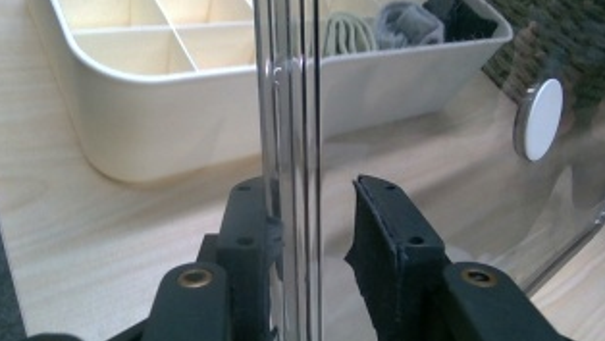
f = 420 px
i need the depth for the surface at 168,24
Answer in centimetres. Leave out the unit. -> 22.0
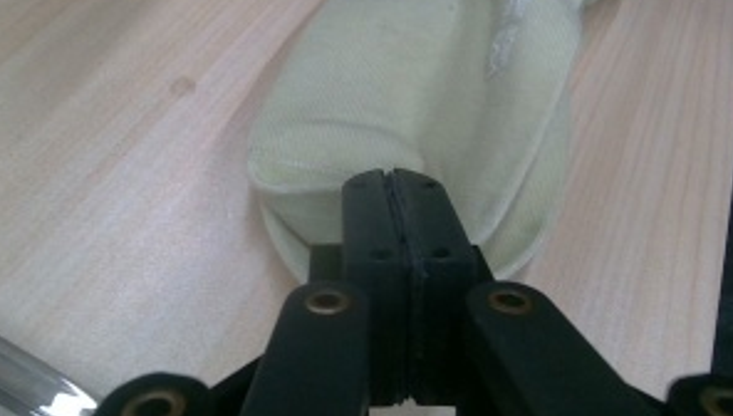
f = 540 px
i need the depth for the surface at 268,318
Answer in centimetres. Leave out the unit. -> 11.6
